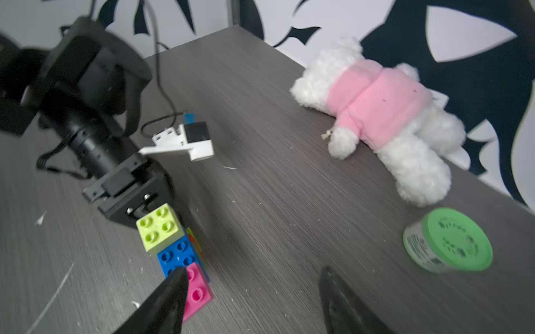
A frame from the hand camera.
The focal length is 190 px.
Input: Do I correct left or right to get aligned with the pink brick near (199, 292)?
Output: left
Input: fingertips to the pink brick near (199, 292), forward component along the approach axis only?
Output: That'd be 3.4 cm.
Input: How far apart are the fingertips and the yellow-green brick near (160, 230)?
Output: The yellow-green brick near (160, 230) is 12.1 cm away.
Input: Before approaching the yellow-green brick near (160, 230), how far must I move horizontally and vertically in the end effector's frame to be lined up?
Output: It's 9.2 cm left and 3.8 cm down.
